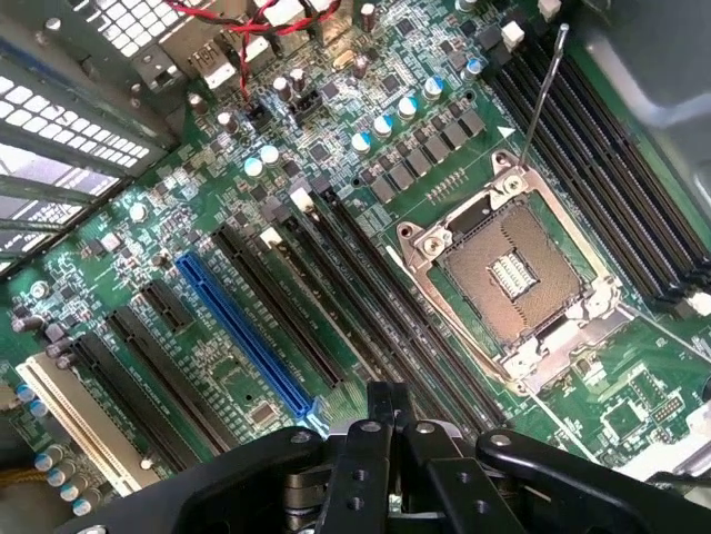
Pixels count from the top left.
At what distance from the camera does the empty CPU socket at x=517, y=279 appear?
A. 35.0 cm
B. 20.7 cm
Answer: B.
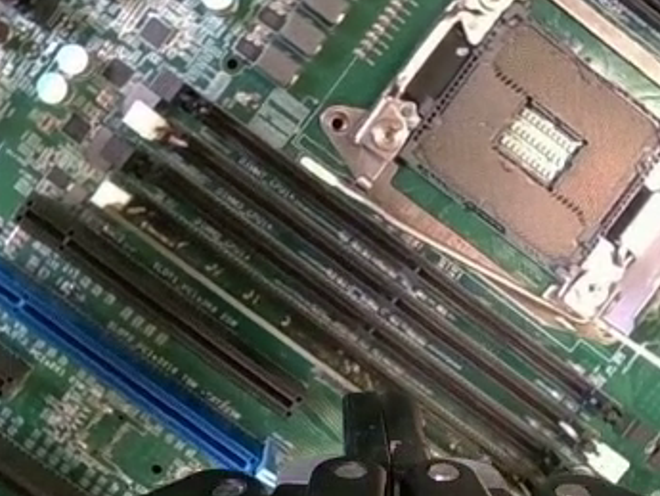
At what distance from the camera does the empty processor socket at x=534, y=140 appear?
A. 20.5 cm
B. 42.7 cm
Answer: A.
